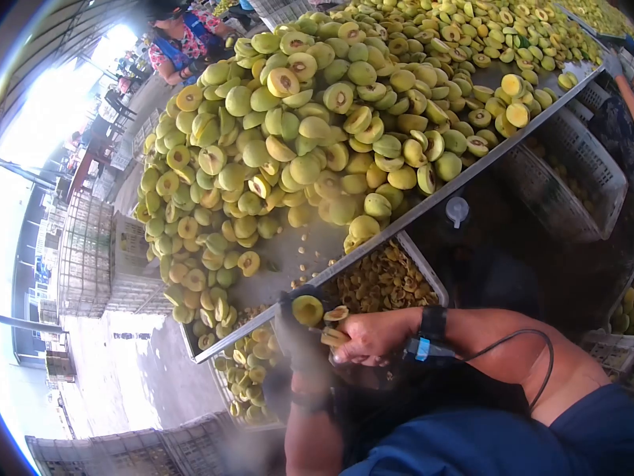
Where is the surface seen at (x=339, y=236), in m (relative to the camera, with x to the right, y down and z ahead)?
(0.047, -0.004, 0.521)

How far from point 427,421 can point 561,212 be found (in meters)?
0.77

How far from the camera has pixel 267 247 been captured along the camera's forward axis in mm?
608

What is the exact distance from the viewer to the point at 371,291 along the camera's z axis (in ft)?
2.28

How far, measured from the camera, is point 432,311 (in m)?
0.29

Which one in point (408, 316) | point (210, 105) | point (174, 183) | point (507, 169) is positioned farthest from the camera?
point (507, 169)

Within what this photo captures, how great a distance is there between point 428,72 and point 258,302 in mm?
672

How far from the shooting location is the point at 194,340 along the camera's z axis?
59.3 cm

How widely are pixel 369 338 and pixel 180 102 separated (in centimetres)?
57.7

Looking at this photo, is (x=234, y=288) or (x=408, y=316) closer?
(x=408, y=316)

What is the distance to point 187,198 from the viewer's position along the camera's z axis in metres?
0.55

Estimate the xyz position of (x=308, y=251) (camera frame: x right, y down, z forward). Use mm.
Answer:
(-19, 31, 552)

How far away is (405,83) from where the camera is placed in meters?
0.40

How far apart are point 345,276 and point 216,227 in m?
0.41

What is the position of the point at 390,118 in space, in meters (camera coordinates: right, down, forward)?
(0.145, -0.246, 0.441)

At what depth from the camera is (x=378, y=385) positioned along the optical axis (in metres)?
0.71

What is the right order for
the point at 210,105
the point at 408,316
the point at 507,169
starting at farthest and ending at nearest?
1. the point at 507,169
2. the point at 210,105
3. the point at 408,316

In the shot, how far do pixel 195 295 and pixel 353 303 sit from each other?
1.517 feet

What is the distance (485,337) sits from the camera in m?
0.25

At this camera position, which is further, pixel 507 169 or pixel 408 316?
pixel 507 169

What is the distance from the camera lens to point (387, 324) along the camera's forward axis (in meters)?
0.31

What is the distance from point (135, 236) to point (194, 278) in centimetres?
72.5
